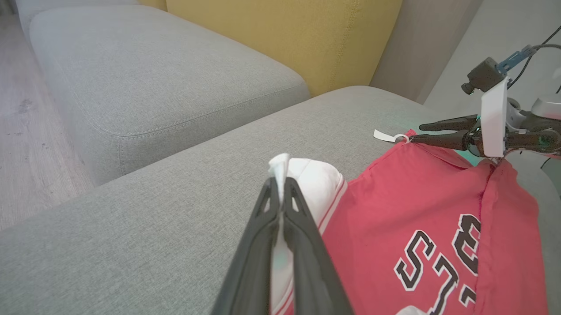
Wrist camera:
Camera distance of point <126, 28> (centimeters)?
68.9
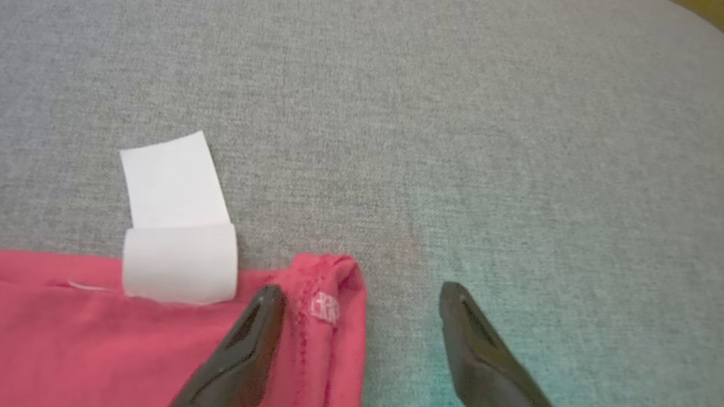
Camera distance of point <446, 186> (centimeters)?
13.4
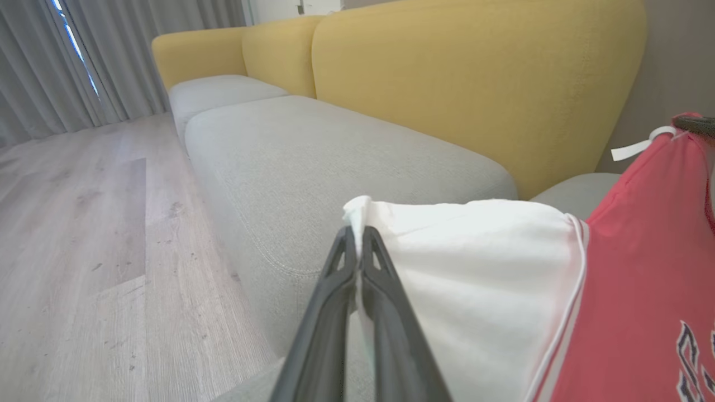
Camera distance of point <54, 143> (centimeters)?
207.3
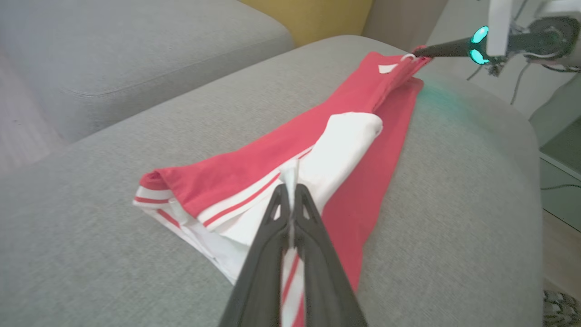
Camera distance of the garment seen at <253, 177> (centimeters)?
18.8
